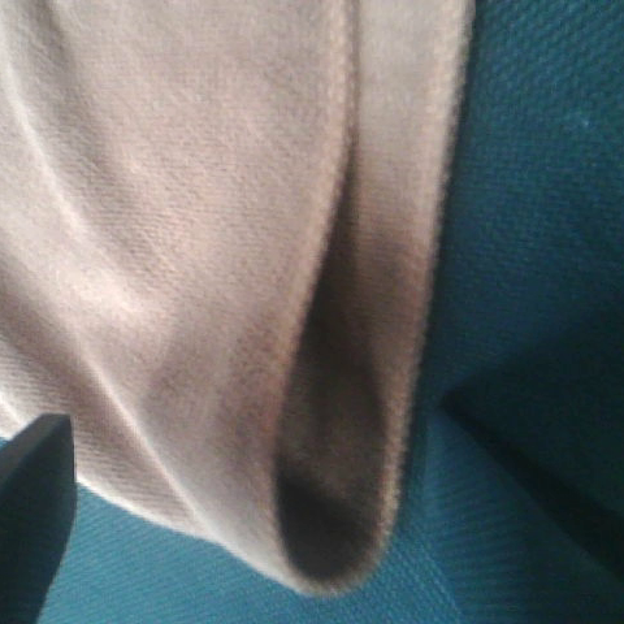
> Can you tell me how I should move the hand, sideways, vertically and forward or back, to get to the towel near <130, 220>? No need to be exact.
2 centimeters to the left; 4 centimeters up; 4 centimeters forward
